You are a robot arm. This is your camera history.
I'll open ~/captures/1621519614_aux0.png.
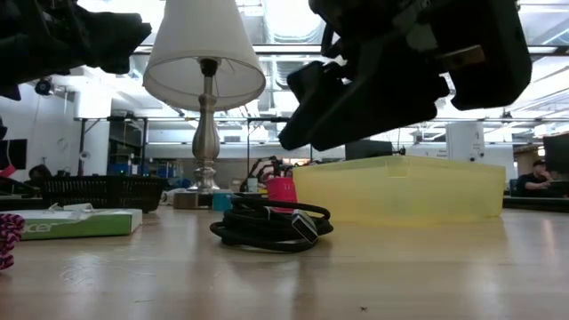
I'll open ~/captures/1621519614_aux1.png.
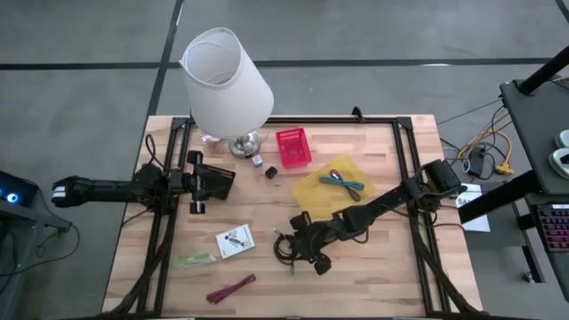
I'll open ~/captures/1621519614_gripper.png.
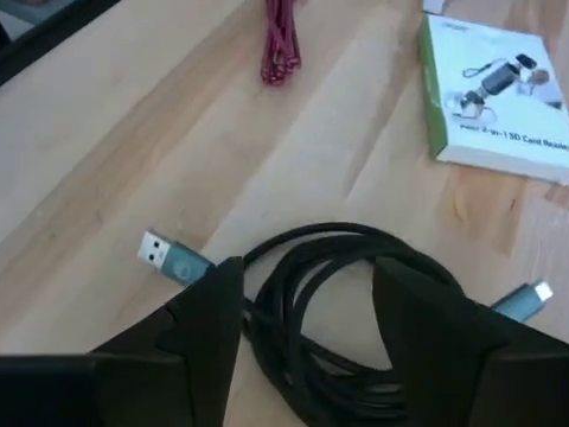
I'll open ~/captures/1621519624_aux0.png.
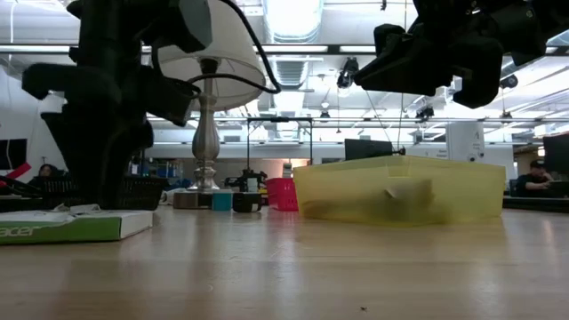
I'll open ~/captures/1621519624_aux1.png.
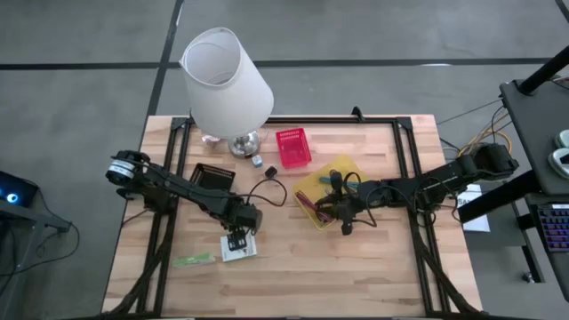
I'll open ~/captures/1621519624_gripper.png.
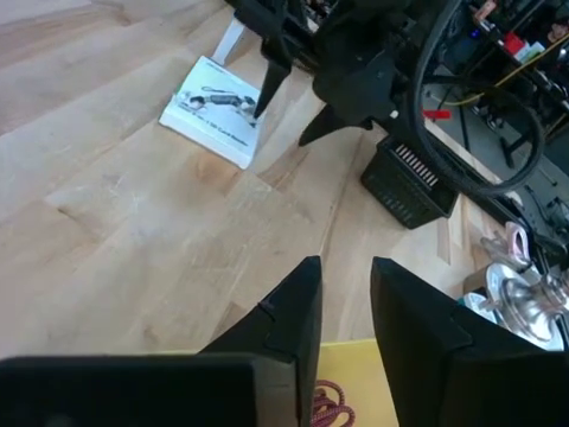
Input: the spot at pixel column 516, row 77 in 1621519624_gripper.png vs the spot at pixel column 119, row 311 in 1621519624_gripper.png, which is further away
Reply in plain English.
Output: The spot at pixel column 516, row 77 in 1621519624_gripper.png, it's more distant.
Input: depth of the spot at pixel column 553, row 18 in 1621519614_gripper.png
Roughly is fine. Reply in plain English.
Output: Around 312 mm.
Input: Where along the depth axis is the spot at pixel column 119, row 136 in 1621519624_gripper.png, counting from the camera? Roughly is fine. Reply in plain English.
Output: Close to 305 mm.
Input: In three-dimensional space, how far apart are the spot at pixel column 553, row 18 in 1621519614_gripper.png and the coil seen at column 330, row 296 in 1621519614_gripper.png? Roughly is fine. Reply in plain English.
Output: Straight line: 311 mm.
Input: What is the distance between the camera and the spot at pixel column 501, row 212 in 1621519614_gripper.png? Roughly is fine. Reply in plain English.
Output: About 210 mm from the camera.
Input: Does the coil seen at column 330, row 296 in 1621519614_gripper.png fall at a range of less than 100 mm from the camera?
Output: No
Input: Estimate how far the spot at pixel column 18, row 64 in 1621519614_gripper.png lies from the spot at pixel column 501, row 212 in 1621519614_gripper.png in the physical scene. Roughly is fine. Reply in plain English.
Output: Close to 272 mm.
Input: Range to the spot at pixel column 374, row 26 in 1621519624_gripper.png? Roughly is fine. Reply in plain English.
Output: Approximately 282 mm.
